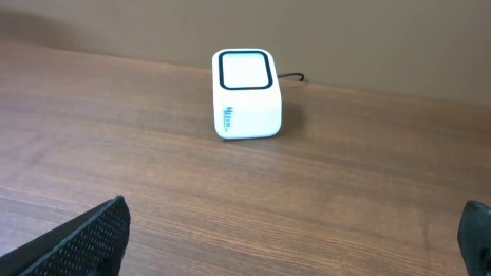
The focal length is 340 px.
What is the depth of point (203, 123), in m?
0.491
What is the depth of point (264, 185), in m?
0.380
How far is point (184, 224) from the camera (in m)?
0.325
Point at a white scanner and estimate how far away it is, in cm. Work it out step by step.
Position in the image: (247, 93)
Endpoints: (214, 94), (280, 92)
Size in pixels = sqrt((280 - 214)^2 + (94 - 92)^2) = 66 px
True size: about 8.7 cm
Depth = focal length * true size / size in pixels = 340 * 8.7 / 66 = 44.8 cm
